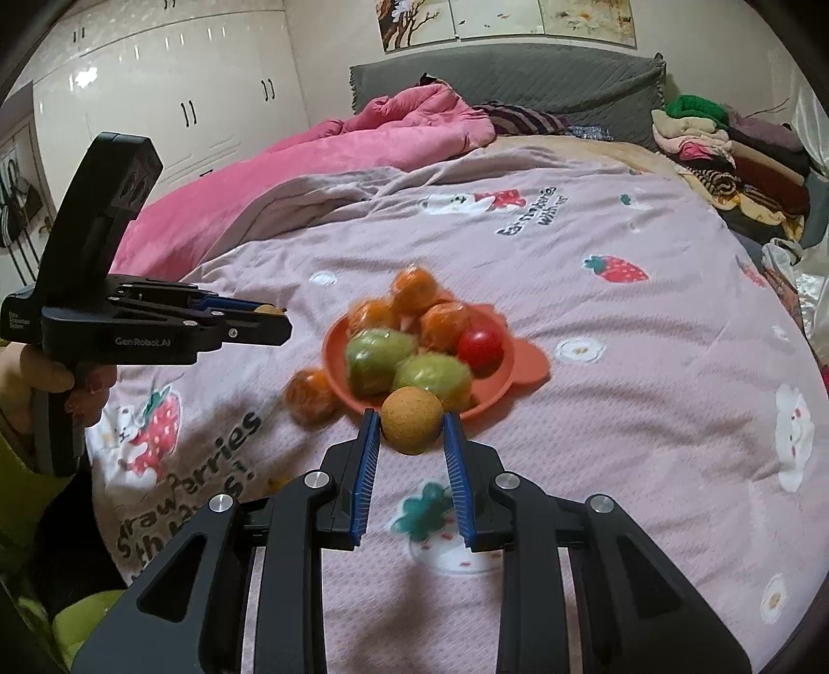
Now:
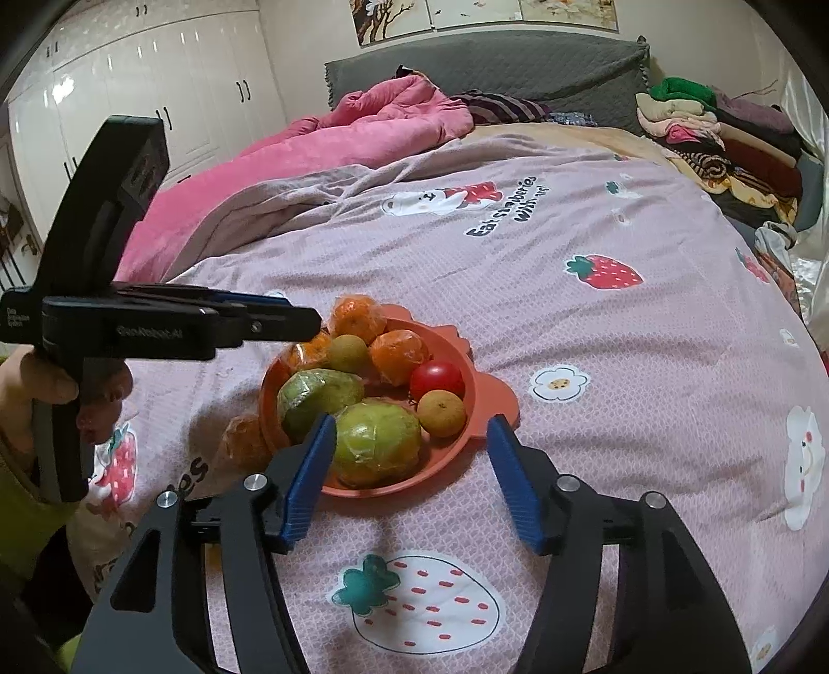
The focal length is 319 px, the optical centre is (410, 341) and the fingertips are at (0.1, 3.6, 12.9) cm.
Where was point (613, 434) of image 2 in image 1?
[625, 386]
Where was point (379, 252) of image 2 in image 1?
[421, 243]
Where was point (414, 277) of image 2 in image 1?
[454, 265]
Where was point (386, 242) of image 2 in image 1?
[426, 235]
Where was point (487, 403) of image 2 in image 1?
[524, 360]
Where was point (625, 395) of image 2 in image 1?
[634, 360]
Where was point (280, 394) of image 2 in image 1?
[346, 347]
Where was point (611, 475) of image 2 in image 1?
[626, 421]
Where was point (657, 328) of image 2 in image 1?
[660, 312]
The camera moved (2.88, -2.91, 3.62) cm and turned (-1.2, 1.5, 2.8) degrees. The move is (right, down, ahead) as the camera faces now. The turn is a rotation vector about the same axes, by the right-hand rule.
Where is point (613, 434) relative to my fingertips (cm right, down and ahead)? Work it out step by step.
Same point in image 1: (625, 386)
Lens distortion: too large to triangulate
Estimated depth ≈ 13.6 cm
Right of the camera ≈ 10.5 cm
Down from the camera ≈ 4.8 cm
From the fingertips = (right, down, depth) - fingertips = (10.5, 4.8, 13.6) - (0.1, 3.6, 12.9) = (10.4, 1.2, 0.7) cm
Between the fingers? no
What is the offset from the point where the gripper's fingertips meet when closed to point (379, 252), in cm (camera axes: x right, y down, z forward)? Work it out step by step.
Same point in image 1: (421, 243)
Lens distortion: small
Corrected for the turn = (421, 243) rotated by (1.2, -1.5, -2.8) degrees = (408, 235)
Parallax in x = 408 - 379 = 29 px
Pixels from centre = 408 - 410 = -2 px
Depth = (focal length × move right - pixels from centre × move ahead) / parallax = (319 × 2.88 - (-2) × 3.62) / 29 = (918.72 - (-7.24)) / 29 = 925.96 / 29 = 31.9 cm
Right of the camera ≈ -3.2 cm
Down from the camera ≈ -9.2 cm
From the fingertips = (right, down, depth) - fingertips = (-3.2, -9.2, 31.9) - (0.1, 3.6, 12.9) = (-3.3, -12.8, 19.0) cm
Between the fingers? no
